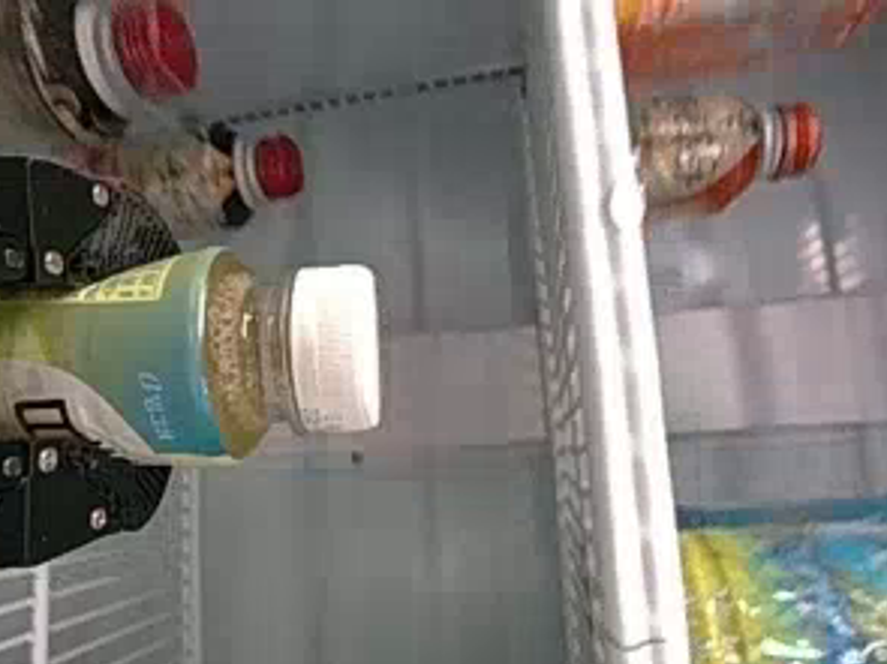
Operator: Ignoring the half of the frame that the bottle located at <157, 365> is missing from, which half remains to look at, left or right?
Robot: Left.
Operator: A pointer held at the bottle located at <157, 365> should indicate the white cap located at <335, 292>. Which way in the image does it aim horizontally, left or right?
Robot: Right.
